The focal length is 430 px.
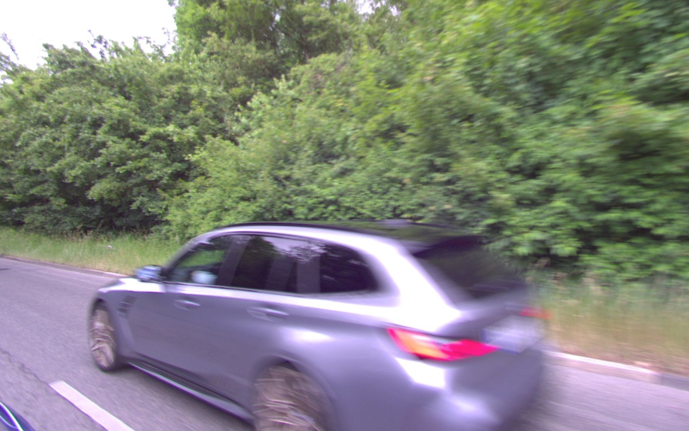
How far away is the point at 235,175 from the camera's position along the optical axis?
10.4m

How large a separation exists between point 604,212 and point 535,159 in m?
1.07

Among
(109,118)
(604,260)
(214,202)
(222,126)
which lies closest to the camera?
(604,260)

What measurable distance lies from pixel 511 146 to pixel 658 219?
2.06 m

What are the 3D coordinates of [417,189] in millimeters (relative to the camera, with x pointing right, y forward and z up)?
(1245, 7218, 418)

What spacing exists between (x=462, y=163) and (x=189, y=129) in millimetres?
10458

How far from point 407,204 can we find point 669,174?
11.9 ft

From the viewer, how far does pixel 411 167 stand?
6975 mm

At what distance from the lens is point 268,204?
915 cm

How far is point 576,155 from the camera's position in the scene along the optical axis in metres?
5.31

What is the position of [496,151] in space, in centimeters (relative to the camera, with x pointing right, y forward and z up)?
(218, 605, 89)

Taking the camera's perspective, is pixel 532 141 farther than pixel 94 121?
No

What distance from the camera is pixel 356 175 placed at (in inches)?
324

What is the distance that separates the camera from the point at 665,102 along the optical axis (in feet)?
16.7

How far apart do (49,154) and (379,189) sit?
1439cm

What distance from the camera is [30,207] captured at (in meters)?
22.4

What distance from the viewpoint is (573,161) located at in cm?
548

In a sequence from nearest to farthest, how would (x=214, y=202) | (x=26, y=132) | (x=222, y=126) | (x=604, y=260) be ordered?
(x=604, y=260), (x=214, y=202), (x=222, y=126), (x=26, y=132)

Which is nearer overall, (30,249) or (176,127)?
(176,127)

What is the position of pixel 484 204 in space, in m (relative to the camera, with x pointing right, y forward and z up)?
(2.01, 6.10, 0.16)

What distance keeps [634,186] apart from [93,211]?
18.1 m

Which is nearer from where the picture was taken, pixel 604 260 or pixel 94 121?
pixel 604 260

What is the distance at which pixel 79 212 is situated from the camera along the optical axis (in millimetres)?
17604
